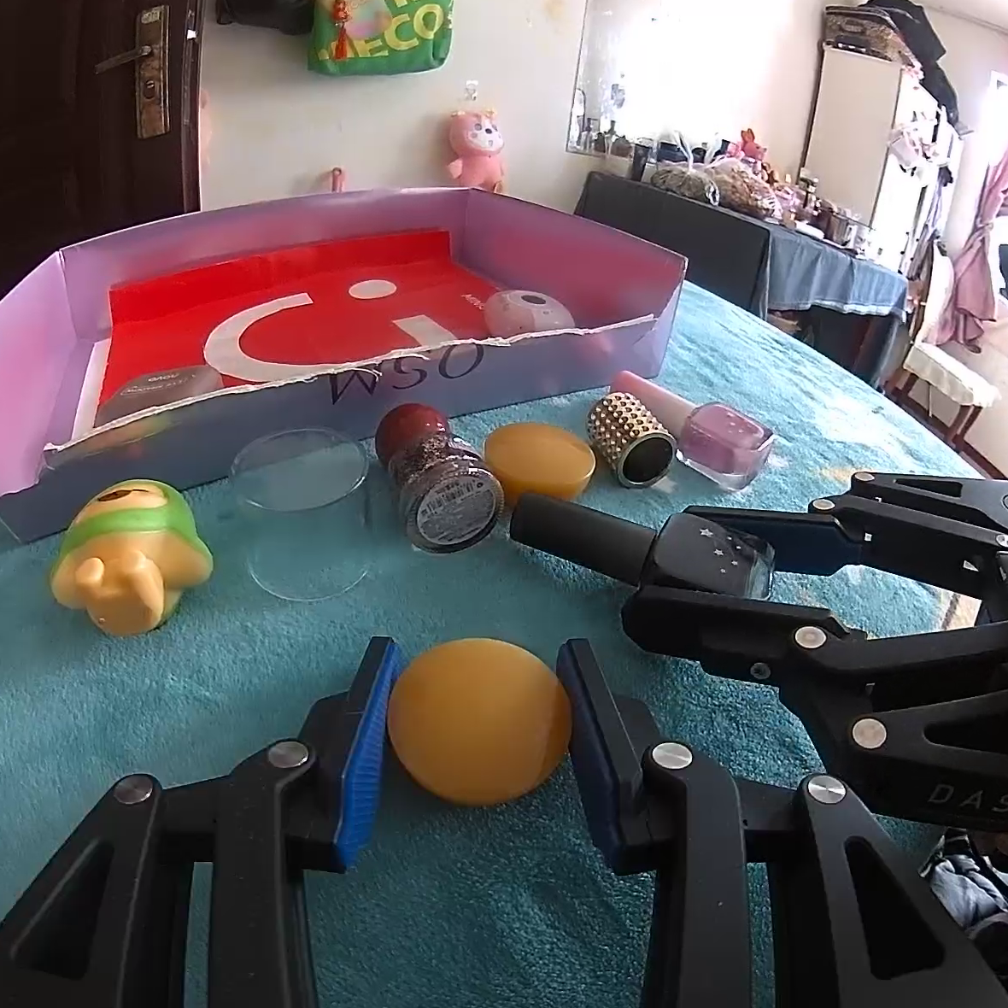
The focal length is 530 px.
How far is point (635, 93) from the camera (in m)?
1.178
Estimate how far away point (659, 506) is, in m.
0.180
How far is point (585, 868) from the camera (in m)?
0.089
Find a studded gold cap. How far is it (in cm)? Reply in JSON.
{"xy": [633, 442], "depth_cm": 17.4}
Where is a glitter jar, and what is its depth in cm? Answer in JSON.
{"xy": [448, 489], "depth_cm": 14.2}
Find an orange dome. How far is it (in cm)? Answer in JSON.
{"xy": [479, 721], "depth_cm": 9.6}
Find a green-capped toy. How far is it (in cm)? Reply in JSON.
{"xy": [131, 557], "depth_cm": 10.4}
